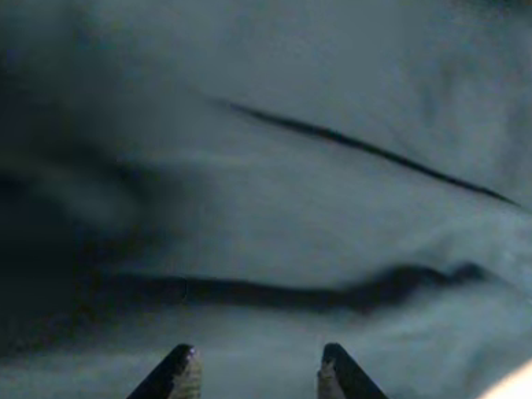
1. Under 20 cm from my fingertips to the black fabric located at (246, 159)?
yes
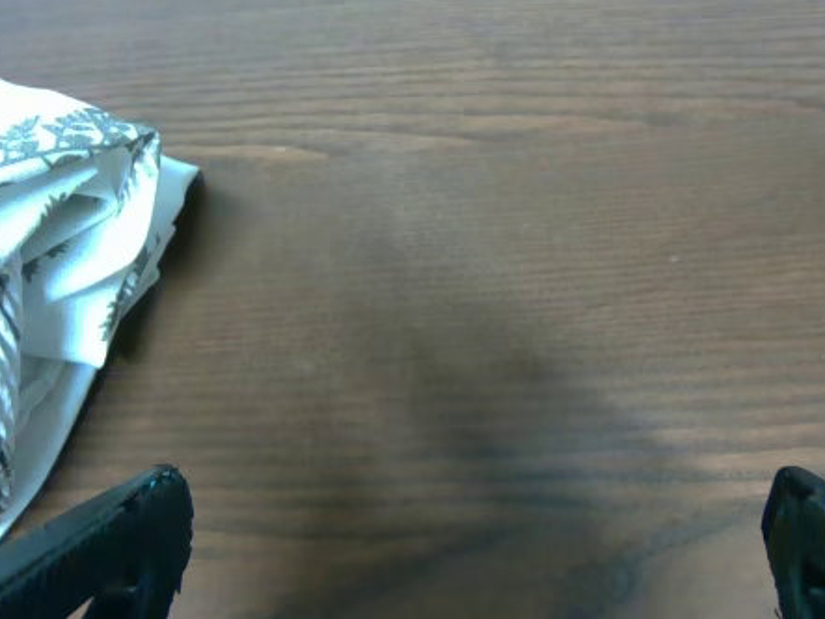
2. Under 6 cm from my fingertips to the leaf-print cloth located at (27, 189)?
no
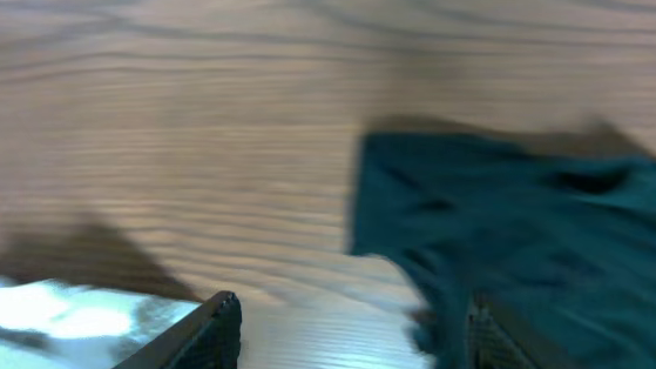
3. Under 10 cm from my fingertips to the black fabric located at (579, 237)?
no
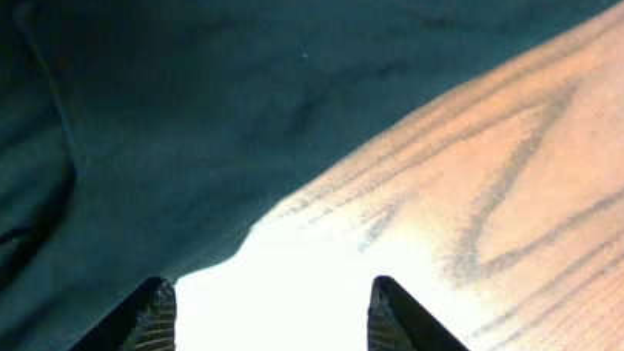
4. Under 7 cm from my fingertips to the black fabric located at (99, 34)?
no
